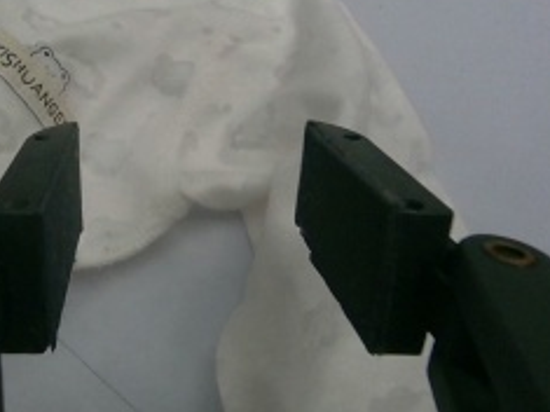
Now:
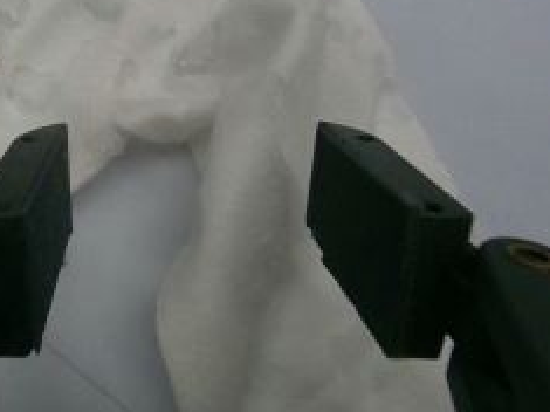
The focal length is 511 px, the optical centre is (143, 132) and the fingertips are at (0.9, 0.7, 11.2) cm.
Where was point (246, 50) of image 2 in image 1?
[297, 131]
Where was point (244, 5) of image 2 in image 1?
[295, 90]
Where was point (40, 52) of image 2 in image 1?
[112, 122]
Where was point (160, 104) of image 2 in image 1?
[219, 175]
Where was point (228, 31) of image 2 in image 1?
[280, 112]
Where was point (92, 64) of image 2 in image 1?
[157, 135]
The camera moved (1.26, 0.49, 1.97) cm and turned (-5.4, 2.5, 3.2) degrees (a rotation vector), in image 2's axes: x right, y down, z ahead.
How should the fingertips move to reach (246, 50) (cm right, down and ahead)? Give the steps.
Match in image 1: (297, 131)
Lens distortion: small
Corrected for the turn = (297, 131) rotated by (5.4, -2.5, -3.2) degrees = (272, 75)
Shift in x = 272 - 246 = 26 px
Pixels from centre = 272 - 143 = 129 px
Depth = (focal length * move right - pixels from centre * move ahead) / shift = (511 * 1.26 - 129 * 1.97) / 26 = (643.86 - 254.13) / 26 = 389.73 / 26 = 15.0 cm
Right of the camera = (x - centre x) * depth / focal length = (246 - 143) * 15.0 / 511 = 3.0 cm
Down from the camera = (y - centre y) * depth / focal length = (50 - 132) * 15.0 / 511 = -2.4 cm
Offset = (right, down, depth) - fingertips = (3.0, -2.4, 15.0) - (0.9, 0.7, 11.2) = (2.1, -3.1, 3.8) cm
If I closed now, would that point be between the fingertips? no
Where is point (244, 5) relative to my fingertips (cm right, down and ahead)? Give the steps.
Match in image 1: (295, 90)
Lens distortion: small
Corrected for the turn = (295, 90) rotated by (5.4, -2.5, -3.2) degrees = (269, 34)
Shift in y = 34 - 5 = 29 px
Pixels from centre = 34 - 132 = -98 px
Depth = (focal length * move down - pixels from centre * move ahead) / shift = (511 * 0.49 - (-98) * 1.97) / 29 = (250.39 - (-193.06)) / 29 = 443.45 / 29 = 15.3 cm
Right of the camera = (x - centre x) * depth / focal length = (244 - 143) * 15.3 / 511 = 3.0 cm
Down from the camera = (y - centre y) * depth / focal length = (5 - 132) * 15.3 / 511 = -3.8 cm
Offset = (right, down, depth) - fingertips = (3.0, -3.8, 15.3) - (0.9, 0.7, 11.2) = (2.1, -4.5, 4.1) cm
If I closed now, would that point be between the fingertips? no
